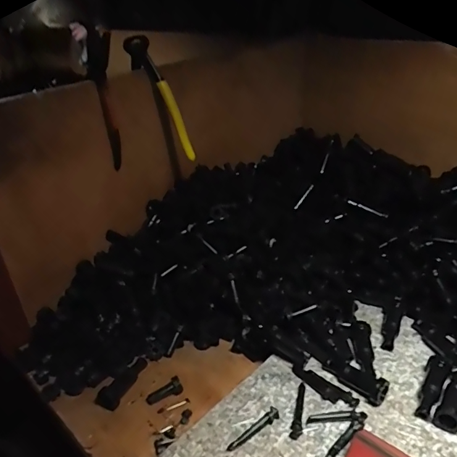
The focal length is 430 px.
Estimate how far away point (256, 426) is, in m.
0.388
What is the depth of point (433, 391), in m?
0.408
